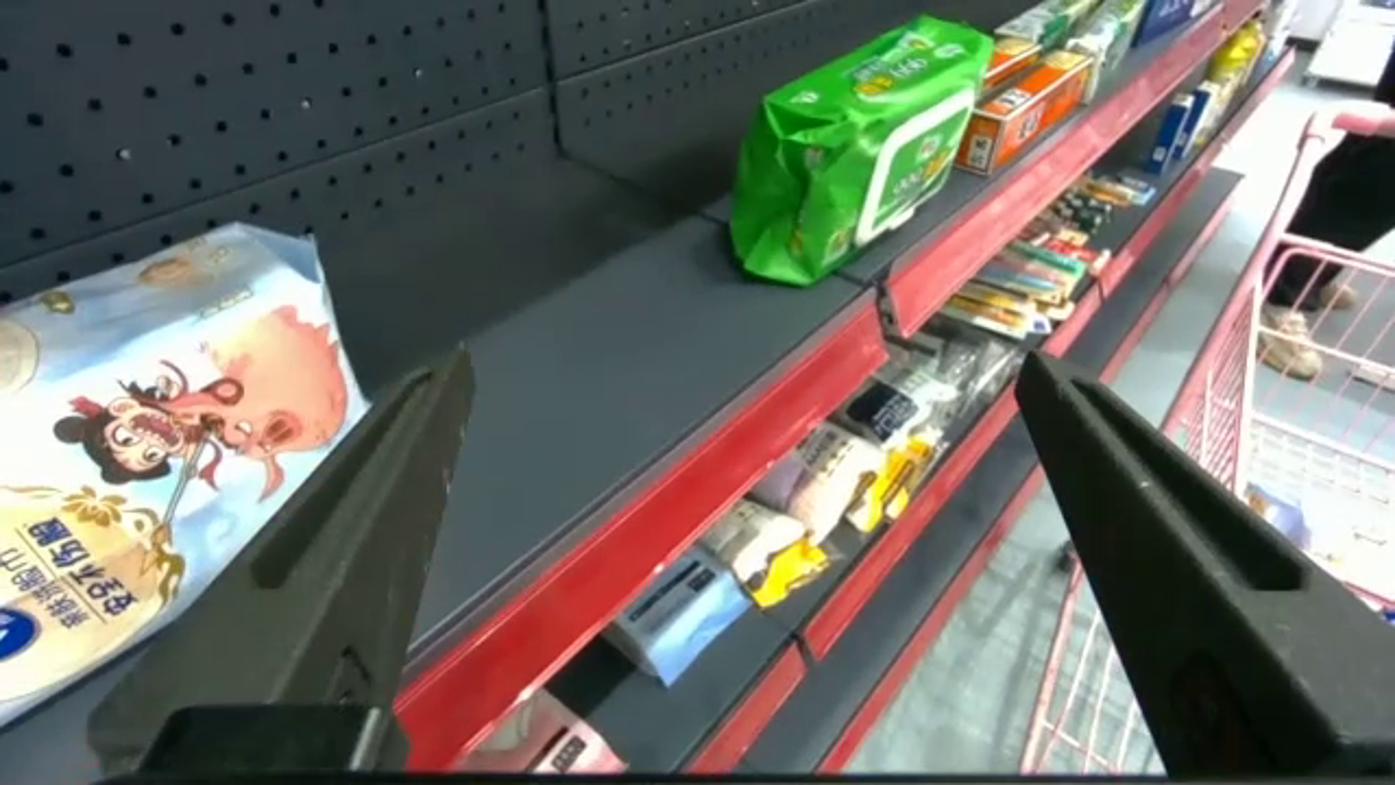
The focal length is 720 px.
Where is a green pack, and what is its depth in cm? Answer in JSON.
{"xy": [859, 142], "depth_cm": 38.1}
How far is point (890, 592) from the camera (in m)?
1.188
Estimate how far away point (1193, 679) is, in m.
0.084
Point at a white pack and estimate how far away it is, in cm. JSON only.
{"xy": [151, 472], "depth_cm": 24.5}
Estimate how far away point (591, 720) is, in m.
0.669
